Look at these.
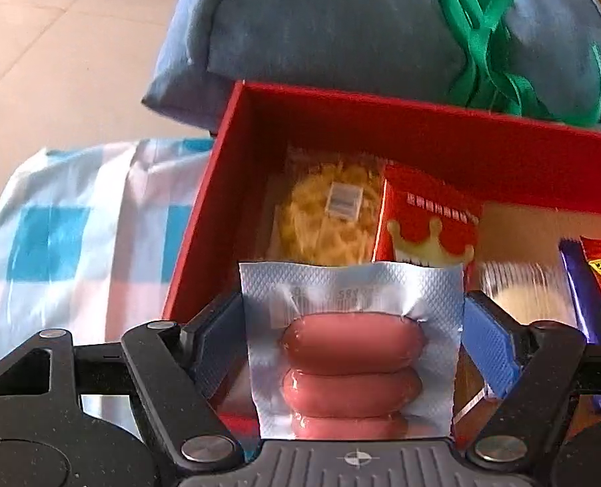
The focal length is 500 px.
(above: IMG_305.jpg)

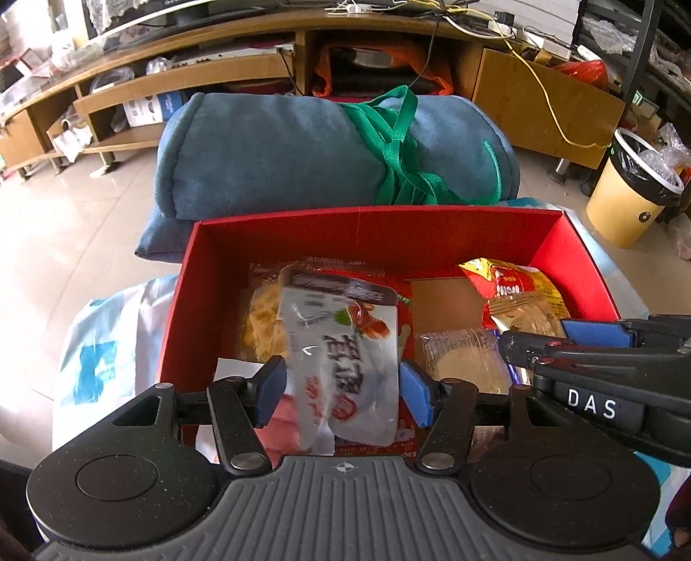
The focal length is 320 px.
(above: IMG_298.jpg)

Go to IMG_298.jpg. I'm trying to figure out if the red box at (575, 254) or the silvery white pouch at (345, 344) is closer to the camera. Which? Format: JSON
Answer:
{"result": "silvery white pouch"}
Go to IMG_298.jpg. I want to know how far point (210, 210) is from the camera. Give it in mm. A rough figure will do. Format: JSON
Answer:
{"result_mm": 214}
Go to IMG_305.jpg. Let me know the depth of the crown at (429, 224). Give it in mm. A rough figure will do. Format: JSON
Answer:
{"result_mm": 236}
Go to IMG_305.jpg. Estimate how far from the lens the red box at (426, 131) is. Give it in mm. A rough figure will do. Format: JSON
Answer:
{"result_mm": 273}
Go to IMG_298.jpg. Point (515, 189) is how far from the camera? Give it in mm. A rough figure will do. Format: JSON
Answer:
{"result_mm": 295}
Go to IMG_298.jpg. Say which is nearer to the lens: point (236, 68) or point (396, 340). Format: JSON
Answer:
{"result": "point (396, 340)"}
